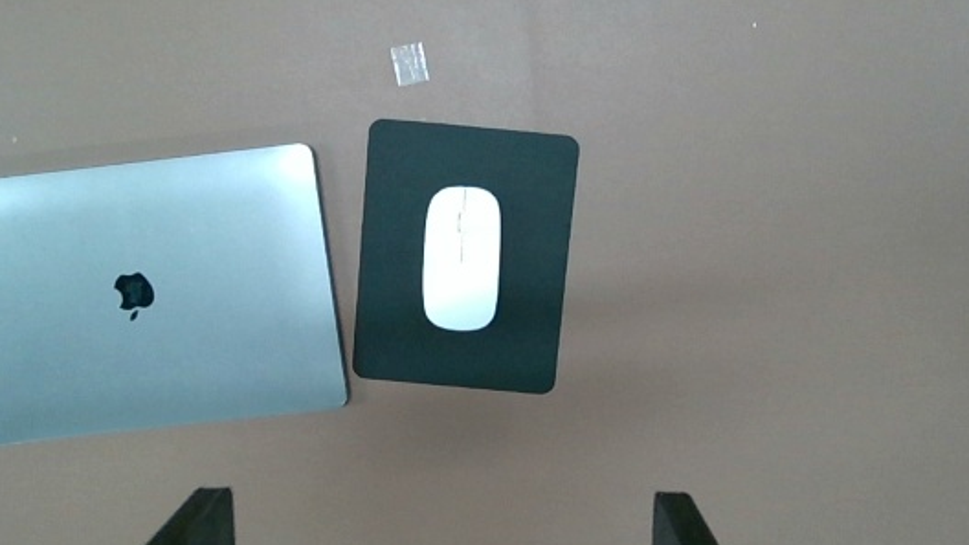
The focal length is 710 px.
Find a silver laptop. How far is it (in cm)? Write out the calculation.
Pixel: (156, 294)
Edge pixels: (122, 166), (152, 426)
Apparent size = √((152 - 122)² + (426 - 166)²) = 262 px
Real size ≈ 20.9 cm
Distance from the camera = focal length × real size / apparent size = 710 × 20.9 / 262 = 56.6 cm
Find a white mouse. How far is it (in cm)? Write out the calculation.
Pixel: (461, 232)
Edge pixels: (457, 331), (466, 188)
Apparent size = √((466 - 457)² + (331 - 188)²) = 143 px
Real size ≈ 11.3 cm
Distance from the camera = focal length × real size / apparent size = 710 × 11.3 / 143 = 56.1 cm
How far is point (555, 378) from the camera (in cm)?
57.2
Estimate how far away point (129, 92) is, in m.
0.545
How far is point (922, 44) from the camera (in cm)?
53.8
